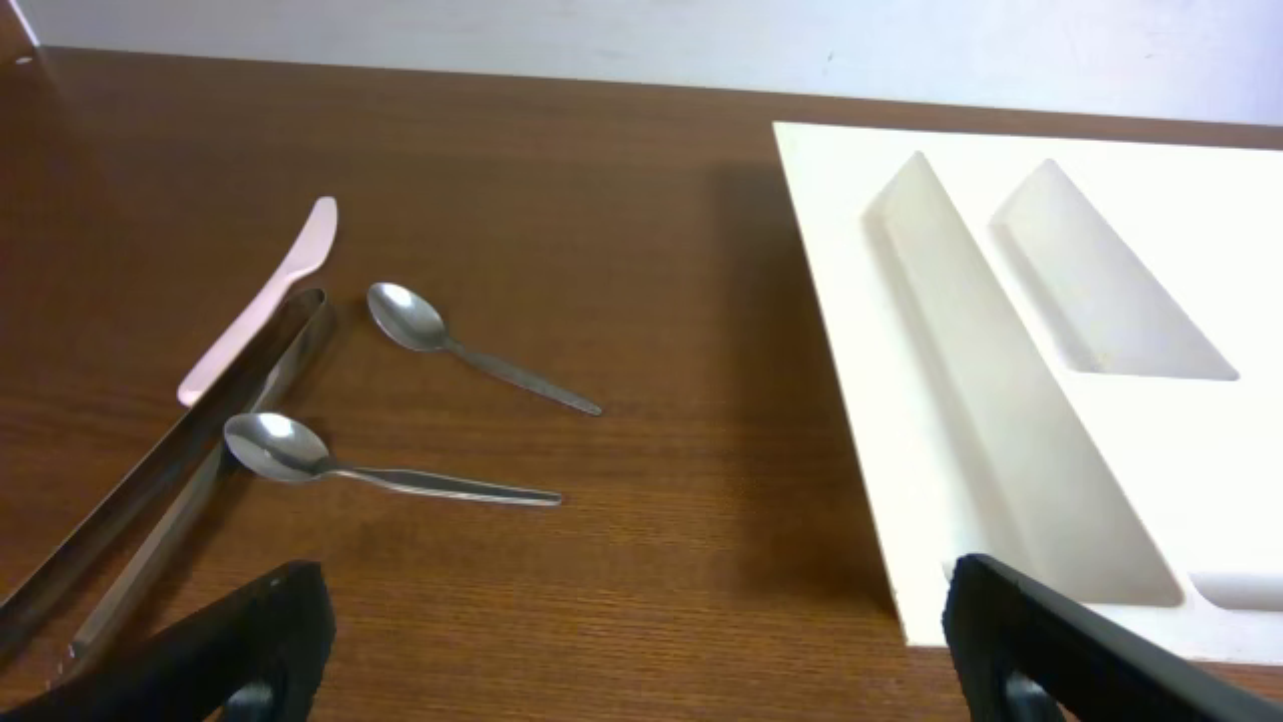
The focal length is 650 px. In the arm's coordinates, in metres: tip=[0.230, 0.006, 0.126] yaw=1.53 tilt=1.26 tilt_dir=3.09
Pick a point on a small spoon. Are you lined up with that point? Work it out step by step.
Small spoon: at (407, 317)
Going straight down, the gripper lands: below the image
Offset right in the image ≈ -0.113 m
Offset up in the image ≈ 0.205 m
Image right, in the arm's axes = (cos(yaw), sin(yaw)) = (cos(1.53), sin(1.53)) = (0.041, 0.999)
Image up, in the arm's axes = (-sin(yaw), cos(yaw)) = (-0.999, 0.041)
Move = offset right × image right + offset up × image up = -0.113 × (0.041, 0.999) + 0.205 × (-0.999, 0.041) = (-0.209, -0.104) m
Goal = tip + move = (0.230, 0.006) + (-0.209, -0.104) = (0.021, -0.098) m
Length of the move = √((-0.209)² + (-0.104)²) = 0.233 m
Lined up (within 0.02 m)? 0.233 ≥ 0.02, so no
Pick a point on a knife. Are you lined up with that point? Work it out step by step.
Knife: at (309, 251)
Going straight down, the gripper lands: below the image
Offset right in the image ≈ -0.191 m
Offset up in the image ≈ 0.272 m
Image right, in the arm's axes = (cos(yaw), sin(yaw)) = (cos(1.53), sin(1.53)) = (0.041, 0.999)
Image up, in the arm's axes = (-sin(yaw), cos(yaw)) = (-0.999, 0.041)
Move = offset right × image right + offset up × image up = -0.191 × (0.041, 0.999) + 0.272 × (-0.999, 0.041) = (-0.280, -0.180) m
Goal = tip + move = (0.230, 0.006) + (-0.280, -0.180) = (-0.050, -0.174) m
Length of the move = √((-0.280)² + (-0.180)²) = 0.333 m
Lined up (within 0.02 m)? 0.333 ≥ 0.02, so no
